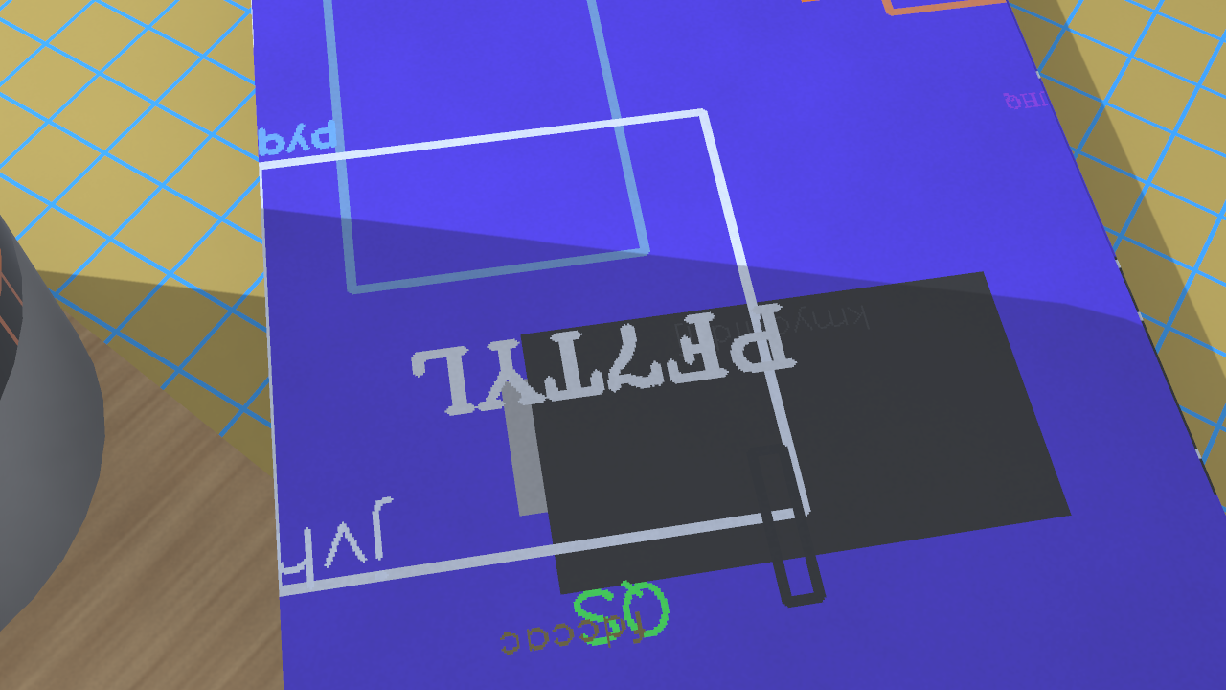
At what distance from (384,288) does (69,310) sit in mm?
71

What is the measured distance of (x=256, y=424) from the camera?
0.782 ft

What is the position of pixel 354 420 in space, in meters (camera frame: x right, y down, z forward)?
(-0.039, 0.012, 0.206)

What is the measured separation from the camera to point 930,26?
0.248m

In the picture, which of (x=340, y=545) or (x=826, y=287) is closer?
(x=340, y=545)

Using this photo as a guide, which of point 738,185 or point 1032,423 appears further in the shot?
point 738,185

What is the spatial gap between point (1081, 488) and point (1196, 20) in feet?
0.452

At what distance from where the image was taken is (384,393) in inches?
8.21

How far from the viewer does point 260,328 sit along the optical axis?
0.248m

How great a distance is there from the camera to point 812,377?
211 mm

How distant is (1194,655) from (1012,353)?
0.052m

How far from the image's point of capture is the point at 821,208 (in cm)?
22.7

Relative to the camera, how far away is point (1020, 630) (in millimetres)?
191

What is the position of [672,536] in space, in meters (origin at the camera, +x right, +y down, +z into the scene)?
(0.009, 0.028, 0.198)

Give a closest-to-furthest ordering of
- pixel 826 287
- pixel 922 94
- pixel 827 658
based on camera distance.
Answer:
pixel 827 658
pixel 826 287
pixel 922 94

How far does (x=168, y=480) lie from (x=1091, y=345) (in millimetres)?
156

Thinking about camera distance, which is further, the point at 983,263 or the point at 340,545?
the point at 983,263

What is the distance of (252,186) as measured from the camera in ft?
0.866

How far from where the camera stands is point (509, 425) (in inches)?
8.11

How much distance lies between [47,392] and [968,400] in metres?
0.144

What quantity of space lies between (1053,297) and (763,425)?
54 millimetres

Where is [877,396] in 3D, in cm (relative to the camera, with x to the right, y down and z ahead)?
(4.1, 0.8, 21.0)

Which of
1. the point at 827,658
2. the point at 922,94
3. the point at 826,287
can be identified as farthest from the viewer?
the point at 922,94
